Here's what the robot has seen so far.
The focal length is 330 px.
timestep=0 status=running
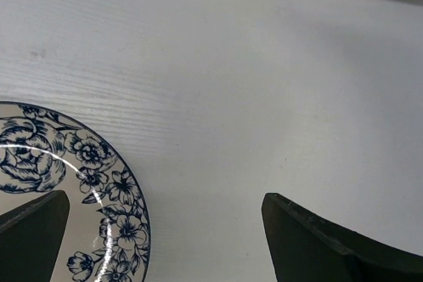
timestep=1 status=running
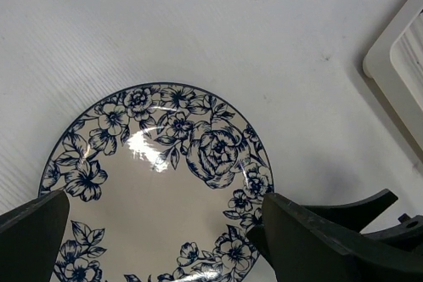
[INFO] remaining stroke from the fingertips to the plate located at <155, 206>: 3 inches
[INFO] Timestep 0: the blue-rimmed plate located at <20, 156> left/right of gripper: left
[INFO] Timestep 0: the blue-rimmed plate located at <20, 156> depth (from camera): 10 inches
